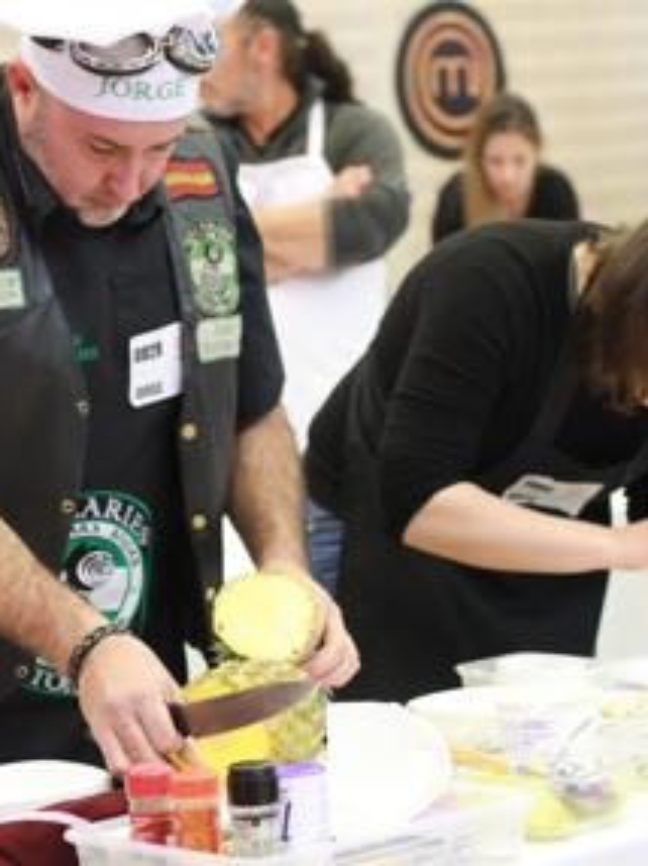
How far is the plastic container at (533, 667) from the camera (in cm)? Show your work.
Edge pixels: (456, 671), (592, 667)
Real span ≈ 15.3 cm
Apparent span = √((592 − 456)² + (671 − 667)²) = 136 px
Focal length ≈ 2690 px
Depth = focal length × real span / apparent span = 2690 × 15.3 / 136 = 302.6 cm
